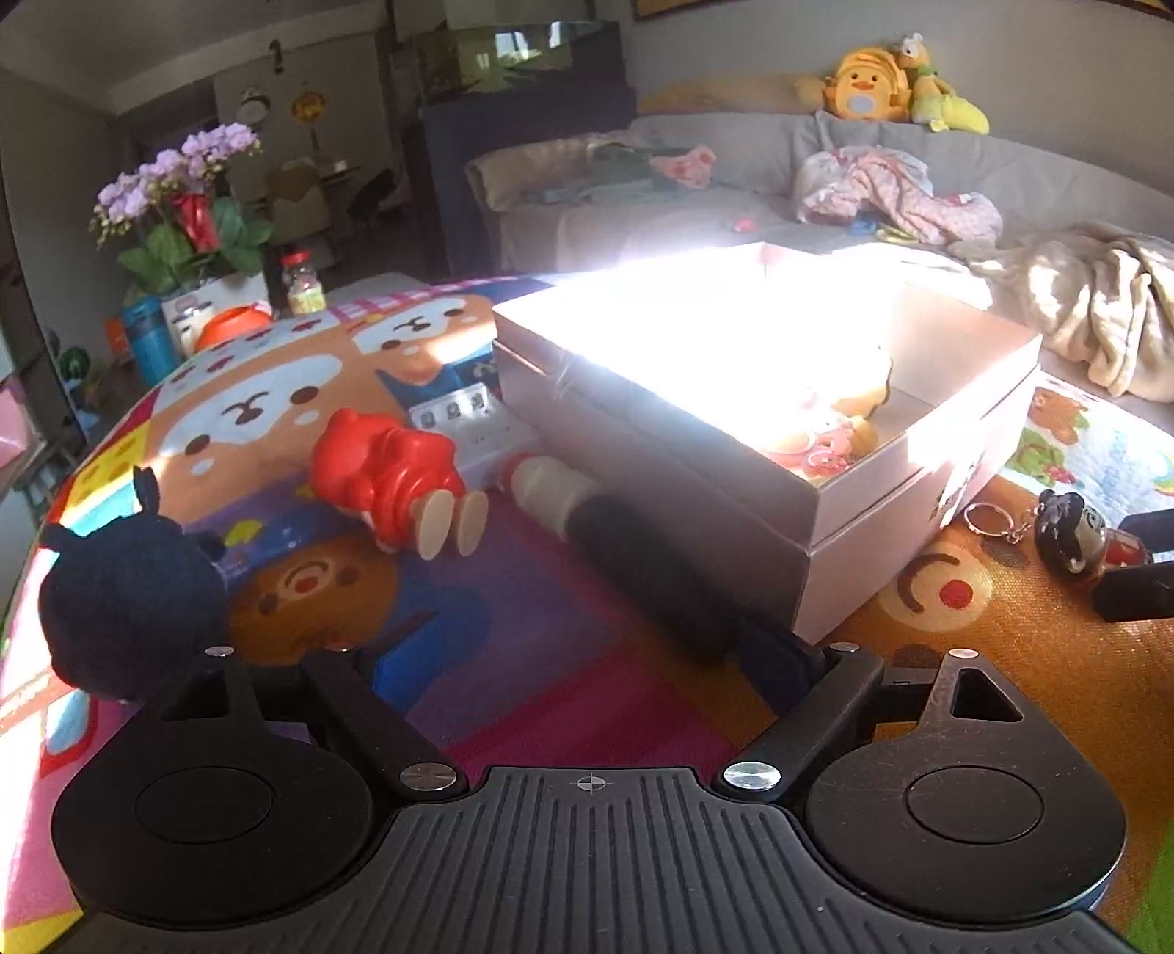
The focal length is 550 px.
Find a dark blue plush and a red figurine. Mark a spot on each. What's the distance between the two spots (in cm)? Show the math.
Dark blue plush: pixel (132, 597), depth ≈ 13.9 cm
Red figurine: pixel (393, 475), depth ≈ 19.8 cm
Difference across the image ≈ 9.6 cm
Depth difference = 19.8 − 13.9 = 5.9 cm
Distance = √(difference across the image² + depth difference²) = √(9.6² + 5.9²) = 11.3 cm
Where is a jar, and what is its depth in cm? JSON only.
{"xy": [303, 289], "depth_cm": 101.9}
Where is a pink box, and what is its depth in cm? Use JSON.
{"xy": [792, 548], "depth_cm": 13.1}
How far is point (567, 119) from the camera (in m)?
1.918
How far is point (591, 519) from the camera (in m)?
0.198
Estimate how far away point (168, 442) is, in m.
0.320
